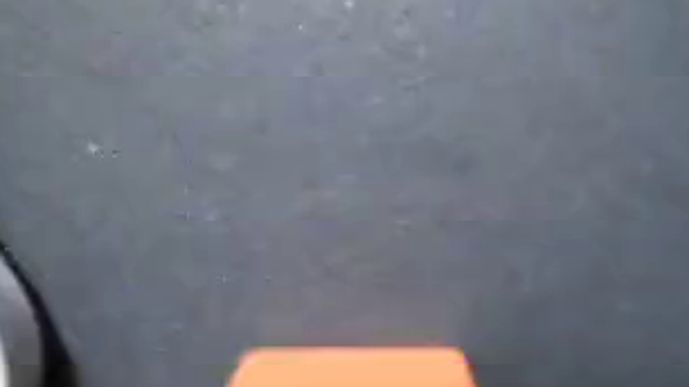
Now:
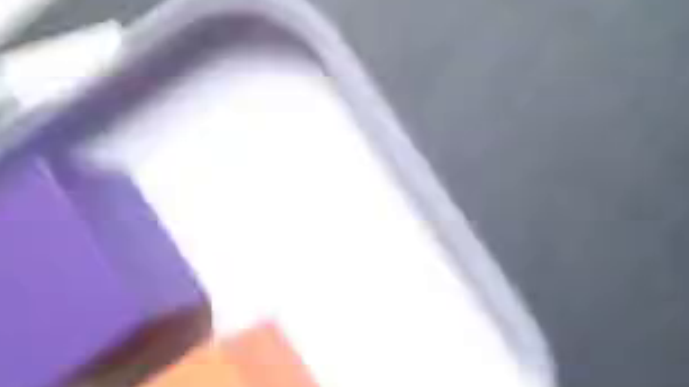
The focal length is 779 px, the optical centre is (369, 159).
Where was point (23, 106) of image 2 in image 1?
out of view
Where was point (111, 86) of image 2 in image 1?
out of view
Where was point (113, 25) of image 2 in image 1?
out of view
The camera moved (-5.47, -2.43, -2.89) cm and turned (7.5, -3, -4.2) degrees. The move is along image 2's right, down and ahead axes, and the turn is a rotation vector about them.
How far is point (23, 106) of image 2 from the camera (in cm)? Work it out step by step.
In image 1: out of view, so can't triangulate
Depth ≈ 14.0 cm
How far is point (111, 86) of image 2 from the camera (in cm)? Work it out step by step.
In image 1: out of view, so can't triangulate
Depth ≈ 14.1 cm
